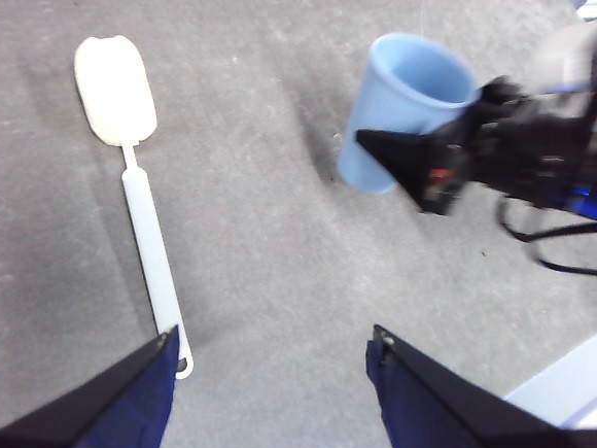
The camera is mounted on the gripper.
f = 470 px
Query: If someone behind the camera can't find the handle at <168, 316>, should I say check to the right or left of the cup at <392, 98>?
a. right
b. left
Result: b. left
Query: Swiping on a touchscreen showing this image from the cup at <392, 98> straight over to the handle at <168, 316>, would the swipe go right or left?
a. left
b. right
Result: a. left
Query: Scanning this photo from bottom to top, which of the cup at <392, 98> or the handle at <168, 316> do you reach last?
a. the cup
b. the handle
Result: a. the cup
